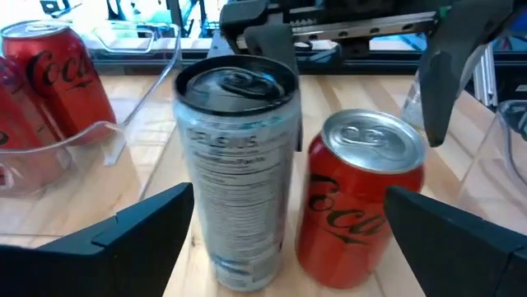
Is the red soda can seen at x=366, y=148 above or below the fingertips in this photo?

above

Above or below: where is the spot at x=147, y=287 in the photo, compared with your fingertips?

below

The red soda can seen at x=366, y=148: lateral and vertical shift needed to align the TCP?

right 4.0 cm, then up 1.1 cm

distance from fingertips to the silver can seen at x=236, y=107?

4.3 cm

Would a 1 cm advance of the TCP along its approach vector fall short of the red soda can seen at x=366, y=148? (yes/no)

yes

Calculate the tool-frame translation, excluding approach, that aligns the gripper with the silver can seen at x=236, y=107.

left 2.2 cm, then up 3.5 cm

